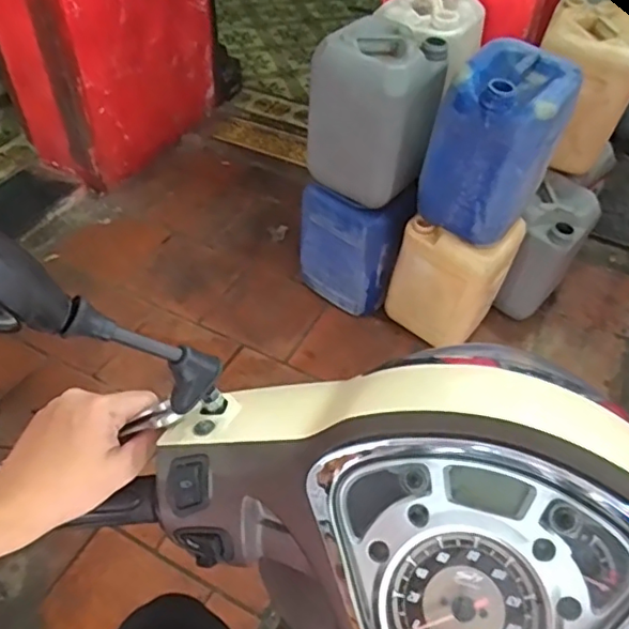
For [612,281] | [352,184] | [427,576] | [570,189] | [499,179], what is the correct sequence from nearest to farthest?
1. [427,576]
2. [499,179]
3. [352,184]
4. [570,189]
5. [612,281]

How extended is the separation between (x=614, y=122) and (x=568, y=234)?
1.031ft

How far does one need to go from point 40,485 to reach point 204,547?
0.114 m

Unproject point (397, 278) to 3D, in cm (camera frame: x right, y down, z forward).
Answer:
(23.7, -10.3, 174.1)

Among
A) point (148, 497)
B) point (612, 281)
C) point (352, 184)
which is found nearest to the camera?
point (148, 497)

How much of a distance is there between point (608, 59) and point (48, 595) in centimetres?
185.6

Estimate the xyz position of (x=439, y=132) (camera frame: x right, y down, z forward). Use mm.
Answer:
(287, -421, 1404)

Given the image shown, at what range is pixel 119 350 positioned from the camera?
2.057 m

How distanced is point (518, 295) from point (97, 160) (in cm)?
149.8

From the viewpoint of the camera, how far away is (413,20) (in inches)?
61.04

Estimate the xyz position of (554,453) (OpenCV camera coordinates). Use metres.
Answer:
(0.137, 0.079, 0.348)

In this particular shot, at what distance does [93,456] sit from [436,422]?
225 millimetres

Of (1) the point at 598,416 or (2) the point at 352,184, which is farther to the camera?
(2) the point at 352,184

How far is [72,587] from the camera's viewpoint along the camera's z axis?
4.433 ft

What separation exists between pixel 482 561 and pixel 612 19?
5.504 feet

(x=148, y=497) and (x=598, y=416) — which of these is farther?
(x=148, y=497)

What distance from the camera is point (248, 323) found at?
1850 mm

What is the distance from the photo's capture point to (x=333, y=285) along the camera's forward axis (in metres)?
1.857

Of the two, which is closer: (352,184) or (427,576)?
(427,576)

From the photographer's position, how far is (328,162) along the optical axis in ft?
5.226

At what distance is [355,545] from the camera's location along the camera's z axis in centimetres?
36.7

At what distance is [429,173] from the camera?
1500mm

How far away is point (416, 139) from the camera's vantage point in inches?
58.96
